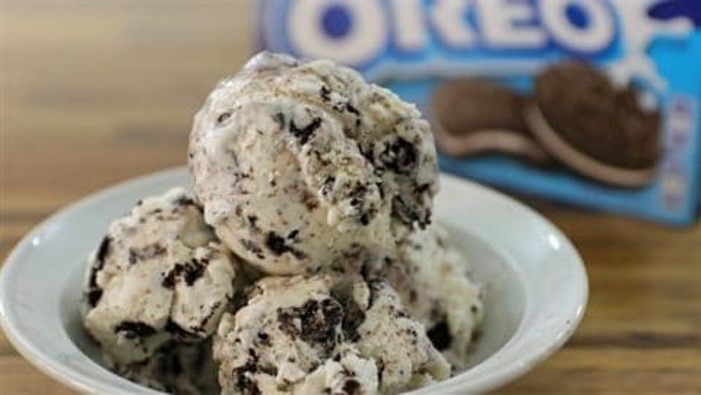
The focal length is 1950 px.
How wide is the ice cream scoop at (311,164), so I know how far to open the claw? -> 2.2 inches
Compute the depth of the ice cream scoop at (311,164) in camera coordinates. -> 16.7 inches
